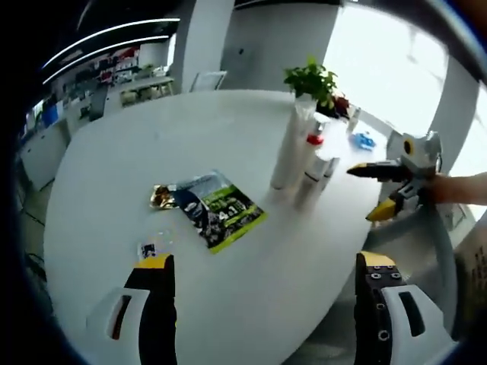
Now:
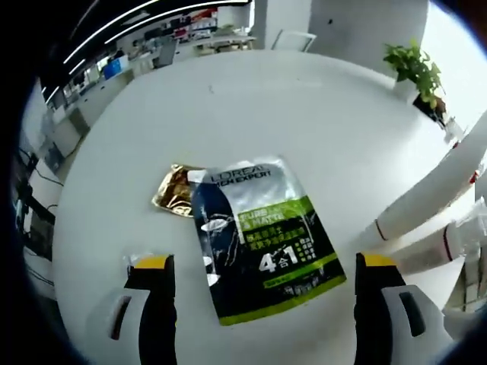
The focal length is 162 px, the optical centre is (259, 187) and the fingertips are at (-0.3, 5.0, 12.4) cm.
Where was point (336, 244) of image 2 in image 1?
[254, 200]
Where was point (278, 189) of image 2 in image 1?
[217, 184]
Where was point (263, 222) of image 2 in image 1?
[214, 199]
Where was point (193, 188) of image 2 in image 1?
[172, 193]
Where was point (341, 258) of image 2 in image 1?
[259, 206]
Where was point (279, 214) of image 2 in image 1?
[221, 194]
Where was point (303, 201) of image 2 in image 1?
[231, 186]
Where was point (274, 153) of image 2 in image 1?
[211, 169]
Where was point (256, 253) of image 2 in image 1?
[216, 212]
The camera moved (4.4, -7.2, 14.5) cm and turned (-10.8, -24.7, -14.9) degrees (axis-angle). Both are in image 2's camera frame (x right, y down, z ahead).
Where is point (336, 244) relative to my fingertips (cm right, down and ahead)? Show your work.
In image 1: (254, 200)
Lens distortion: too large to triangulate
Depth ~ 13.8 cm
Right of the camera ~ 7.5 cm
Down from the camera ~ 5.6 cm
From the fingertips = (right, down, depth) - fingertips = (7.5, 5.6, 13.8) - (-0.3, 5.0, 12.4) = (7.8, 0.6, 1.4) cm
Between the fingers? no
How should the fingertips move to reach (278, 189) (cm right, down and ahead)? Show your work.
In image 1: (217, 184)
Lens distortion: small
With the camera's turn undone = (217, 184) rotated by (10.8, 24.7, 14.9) degrees = (294, 151)
Shift in y = 151 - 189 = -38 px
Pixels from centre = 151 - 187 = -36 px
Depth = (focal length * move down - pixels from centre * move ahead) / shift = (162 * (-7.2) - (-36) * 14.5) / (-38) = (-1166.4 - (-522)) / (-38) = -644.4 / (-38) = 17.0 cm
Right of the camera = (x - centre x) * depth / focal length = (278 - 259) * 17.0 / 162 = 2.0 cm
Down from the camera = (y - centre y) * depth / focal length = (189 - 187) * 17.0 / 162 = 0.2 cm
From the fingertips = (right, down, depth) - fingertips = (2.0, 0.2, 17.0) - (-0.3, 5.0, 12.4) = (2.3, -4.8, 4.6) cm
Between the fingers? no
